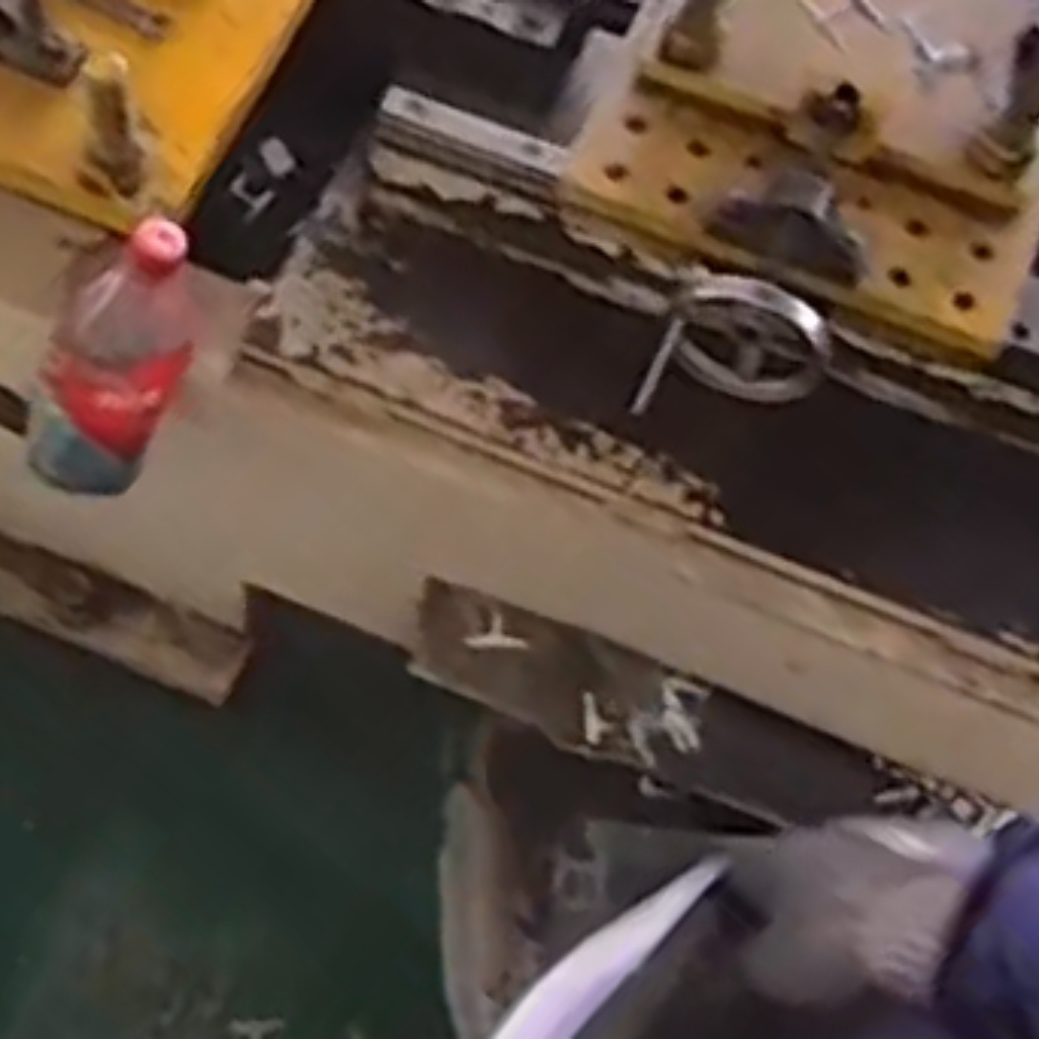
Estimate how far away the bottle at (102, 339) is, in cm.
102.2
